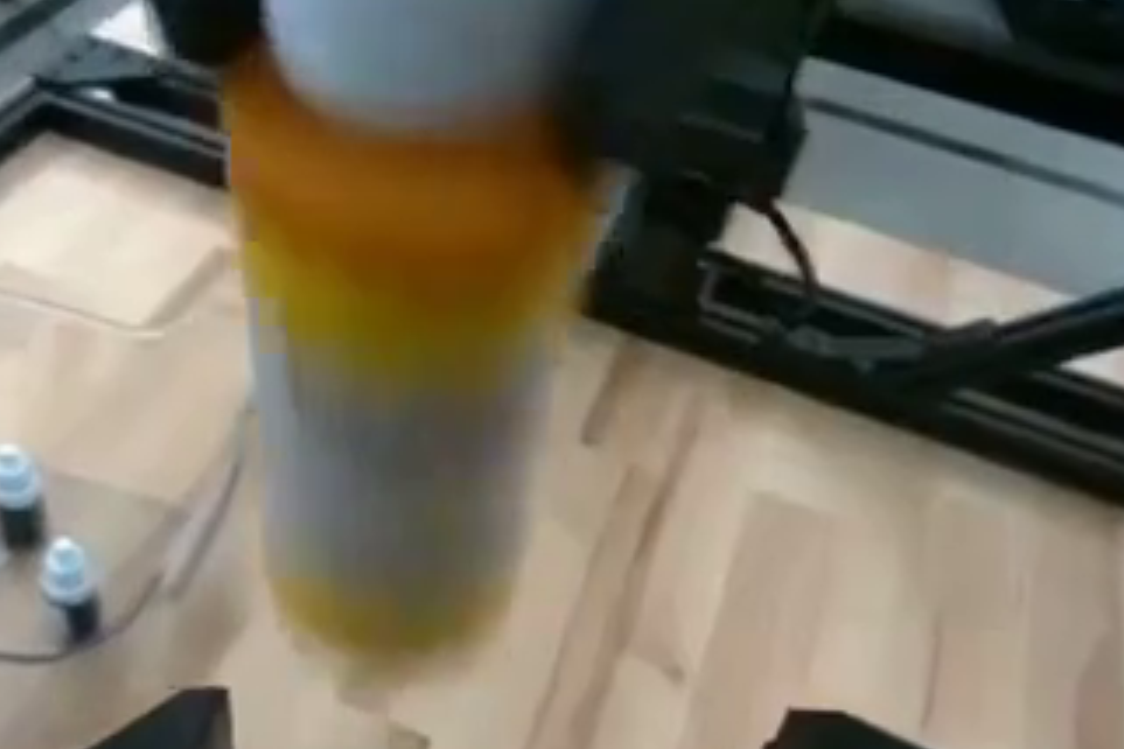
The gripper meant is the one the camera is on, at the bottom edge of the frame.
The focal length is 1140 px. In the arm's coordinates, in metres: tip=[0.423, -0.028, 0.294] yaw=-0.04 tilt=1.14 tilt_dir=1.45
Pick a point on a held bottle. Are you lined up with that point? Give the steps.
Held bottle: pixel (400, 365)
Spot straight below the gripper: below the picture
Gap right in the picture ≈ -0.017 m
Gap up in the picture ≈ 0.016 m
Picture right, in the arm's axes = (cos(yaw), sin(yaw)) = (cos(-0.04), sin(-0.04)) = (0.999, -0.040)
Picture up, in the arm's axes = (-sin(yaw), cos(yaw)) = (0.040, 0.999)
Move = gap right * picture right + gap up * picture up = -0.017 * (0.999, -0.040) + 0.016 * (0.040, 0.999) = (-0.016, 0.017) m
Target = tip + move = (0.423, -0.028) + (-0.016, 0.017) = (0.407, -0.011) m
Distance to move = sqrt((-0.016)^2 + 0.017^2) = 0.023 m
Lined up (within 0.02 m)? 0.023 >= 0.02, so no
